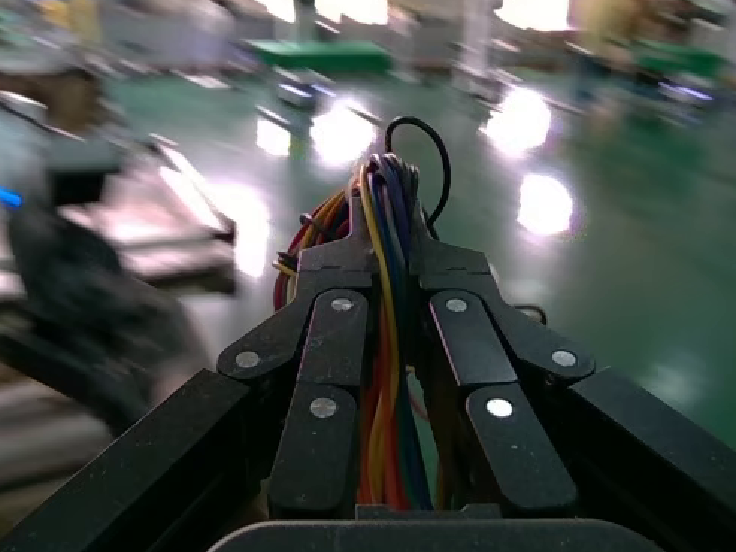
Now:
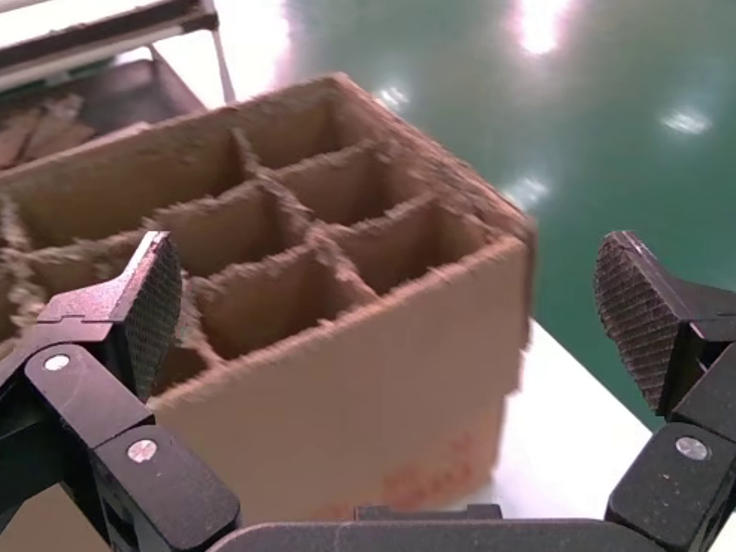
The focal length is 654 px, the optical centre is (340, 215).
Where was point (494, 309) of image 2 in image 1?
out of view
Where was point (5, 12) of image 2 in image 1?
hidden
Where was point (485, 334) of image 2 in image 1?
out of view
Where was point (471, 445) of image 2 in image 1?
out of view
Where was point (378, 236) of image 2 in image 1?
out of view
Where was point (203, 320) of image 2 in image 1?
out of view
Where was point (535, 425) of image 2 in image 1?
out of view
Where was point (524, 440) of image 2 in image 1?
out of view
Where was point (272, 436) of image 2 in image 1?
out of view
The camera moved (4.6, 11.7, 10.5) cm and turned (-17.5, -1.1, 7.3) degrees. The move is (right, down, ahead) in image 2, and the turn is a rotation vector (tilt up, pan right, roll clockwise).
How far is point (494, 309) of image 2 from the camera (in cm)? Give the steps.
Match in image 1: out of view, so can't triangulate
Depth ≈ 40.3 cm
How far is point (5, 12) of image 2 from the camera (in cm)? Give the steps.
Match in image 1: hidden, so can't triangulate
Depth ≈ 105.1 cm
